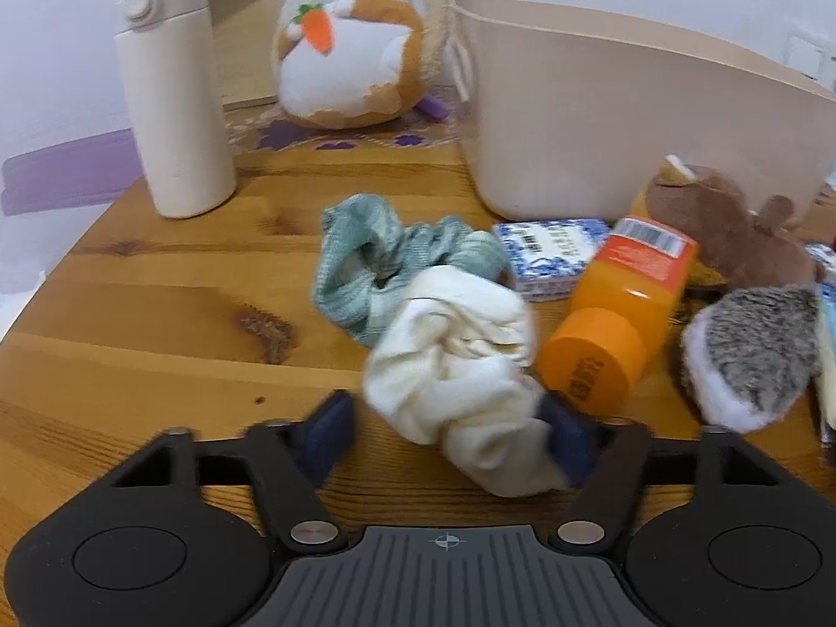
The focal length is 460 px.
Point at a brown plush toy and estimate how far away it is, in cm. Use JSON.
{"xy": [744, 247], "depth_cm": 18.3}
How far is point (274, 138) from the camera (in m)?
0.377
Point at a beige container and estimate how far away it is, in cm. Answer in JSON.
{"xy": [578, 102], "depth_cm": 20.1}
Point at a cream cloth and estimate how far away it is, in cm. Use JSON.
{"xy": [444, 376], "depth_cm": 13.1}
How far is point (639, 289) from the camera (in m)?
0.149
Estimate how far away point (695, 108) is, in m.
0.199
